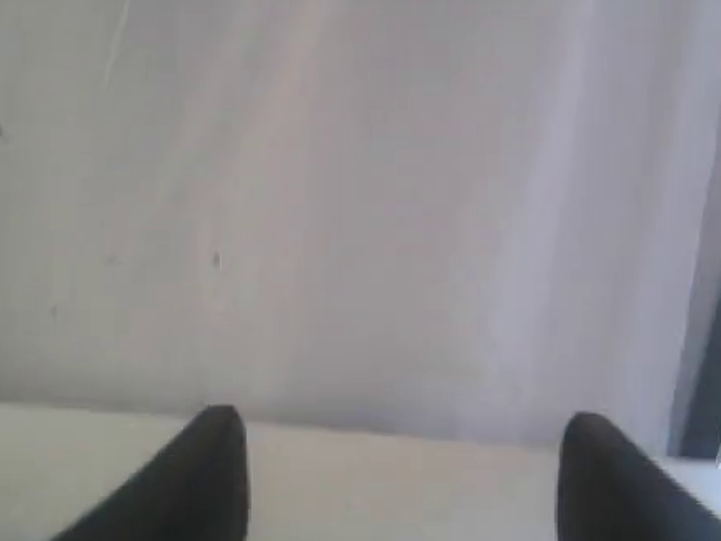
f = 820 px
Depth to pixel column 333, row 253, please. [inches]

Relative to the camera, pixel column 333, row 253 sits at a depth of 28.7 in.

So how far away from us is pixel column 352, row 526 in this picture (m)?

The camera is separated from pixel column 352, row 526 by 0.667 m.

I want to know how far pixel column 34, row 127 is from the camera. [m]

From the viewpoint of this photo, pixel column 34, row 127 is 0.720 m away.

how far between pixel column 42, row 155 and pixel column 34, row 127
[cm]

From pixel column 42, row 155 to pixel column 34, row 127 it is 2.5 cm.

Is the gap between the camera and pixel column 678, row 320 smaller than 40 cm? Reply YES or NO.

NO

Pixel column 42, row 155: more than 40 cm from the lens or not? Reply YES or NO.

YES

